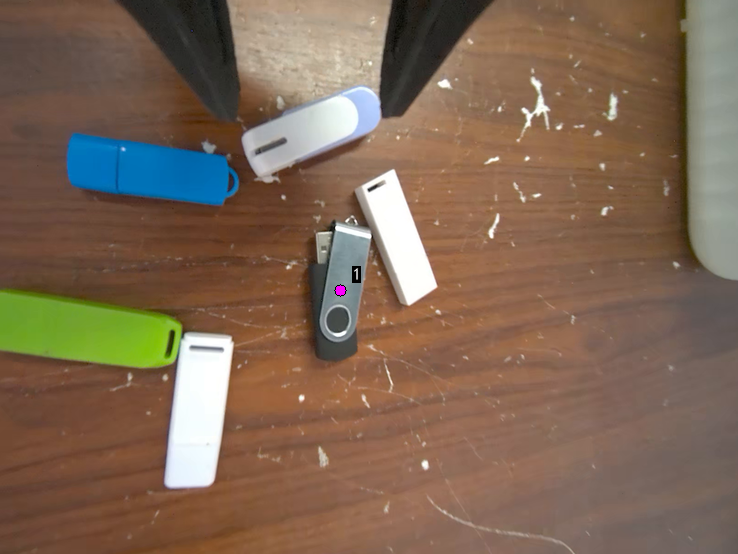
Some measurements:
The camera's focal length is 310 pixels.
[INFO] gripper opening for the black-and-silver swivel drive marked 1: 23 millimetres
